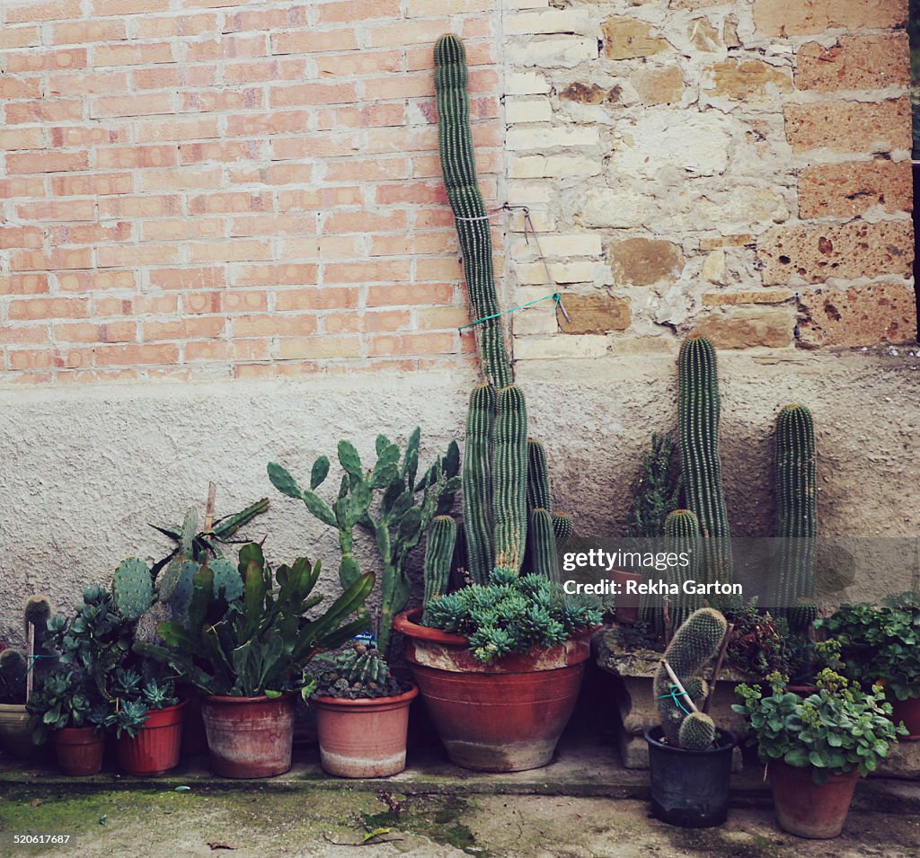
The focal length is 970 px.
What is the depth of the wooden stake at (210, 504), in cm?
378.3
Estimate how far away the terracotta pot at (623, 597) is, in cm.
352.1
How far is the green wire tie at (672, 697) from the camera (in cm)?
293.4
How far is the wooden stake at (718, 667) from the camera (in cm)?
305.1
